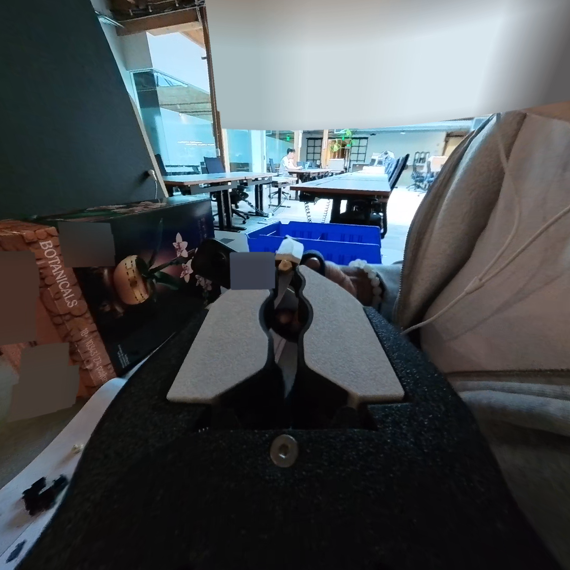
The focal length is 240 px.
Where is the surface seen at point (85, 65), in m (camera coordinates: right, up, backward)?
(-0.293, 0.321, -0.350)

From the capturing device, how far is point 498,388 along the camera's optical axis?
17.2cm

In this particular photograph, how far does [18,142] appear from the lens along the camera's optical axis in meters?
0.280

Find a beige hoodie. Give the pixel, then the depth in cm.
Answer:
(493, 246), 20.5 cm

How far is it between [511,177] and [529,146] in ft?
0.075

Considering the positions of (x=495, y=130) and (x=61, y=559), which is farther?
(x=495, y=130)

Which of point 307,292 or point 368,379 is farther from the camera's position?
point 307,292

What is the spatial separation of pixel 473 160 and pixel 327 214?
309.3cm

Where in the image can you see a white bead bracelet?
(376,283)

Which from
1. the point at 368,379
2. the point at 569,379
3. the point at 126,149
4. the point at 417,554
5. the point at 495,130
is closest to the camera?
the point at 417,554

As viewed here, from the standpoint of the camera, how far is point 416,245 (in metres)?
0.258

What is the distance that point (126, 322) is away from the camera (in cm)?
29.4

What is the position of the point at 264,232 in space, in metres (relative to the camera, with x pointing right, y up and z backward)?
(-0.054, 0.135, -0.612)

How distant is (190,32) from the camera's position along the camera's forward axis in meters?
4.137

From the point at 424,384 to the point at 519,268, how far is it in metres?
0.176

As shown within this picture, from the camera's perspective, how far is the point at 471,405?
17.2cm

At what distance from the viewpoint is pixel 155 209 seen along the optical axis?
1.019 ft

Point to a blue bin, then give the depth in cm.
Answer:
(314, 243), 47.7 cm

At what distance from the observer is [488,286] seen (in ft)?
0.644
